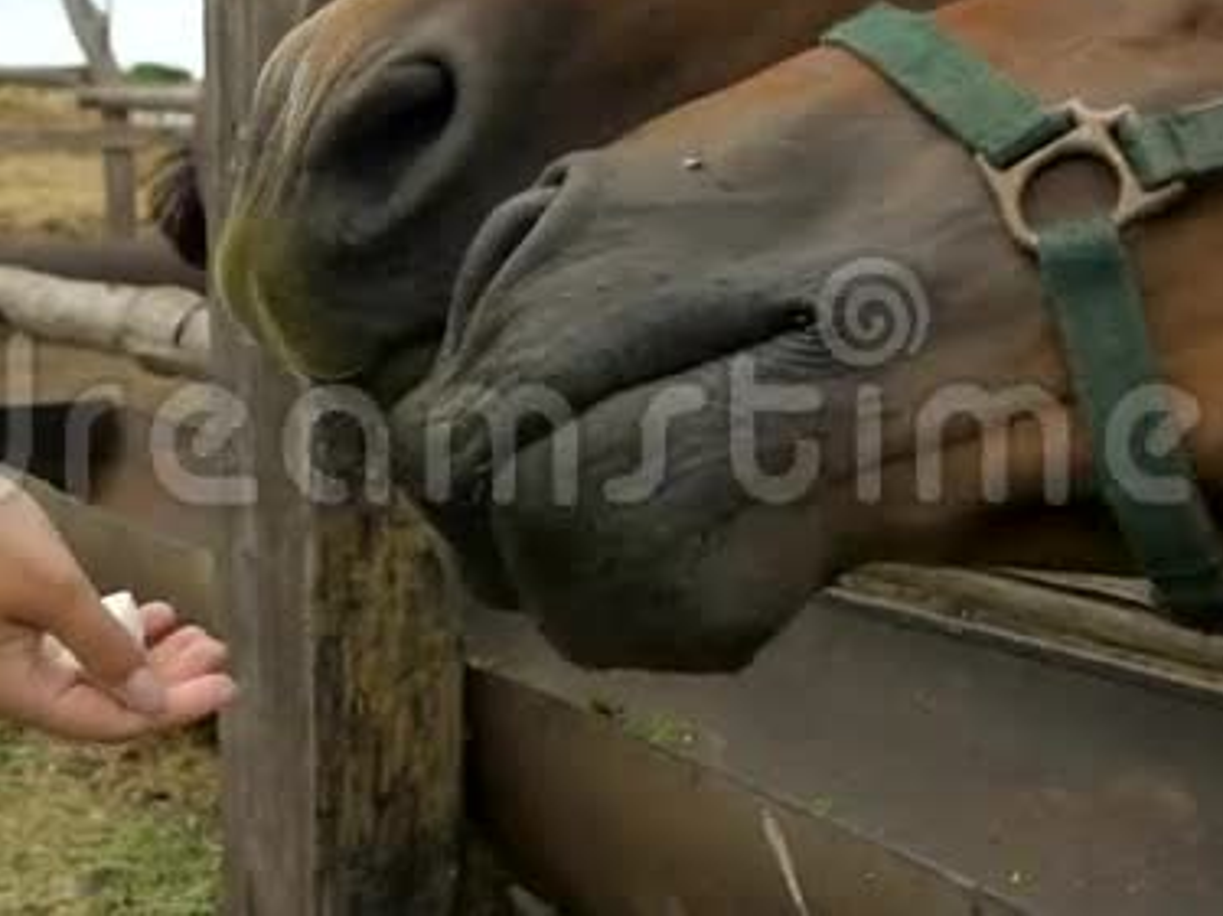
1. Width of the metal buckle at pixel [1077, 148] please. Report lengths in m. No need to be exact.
0.05
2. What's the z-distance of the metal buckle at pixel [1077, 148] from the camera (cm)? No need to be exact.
124
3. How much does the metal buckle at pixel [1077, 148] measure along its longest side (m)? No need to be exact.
0.07
